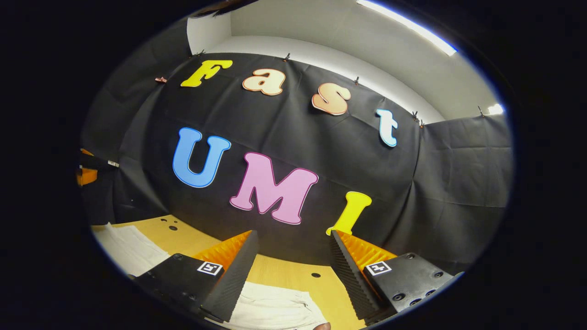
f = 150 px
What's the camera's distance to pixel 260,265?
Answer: Approximately 61.0 cm
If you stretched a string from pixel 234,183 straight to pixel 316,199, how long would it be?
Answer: Approximately 41.4 cm
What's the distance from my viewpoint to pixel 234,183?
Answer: Approximately 68.1 cm
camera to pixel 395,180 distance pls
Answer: Approximately 75.0 cm
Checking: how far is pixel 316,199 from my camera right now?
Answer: Approximately 71.3 cm
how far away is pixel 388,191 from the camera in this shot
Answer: Approximately 74.6 cm
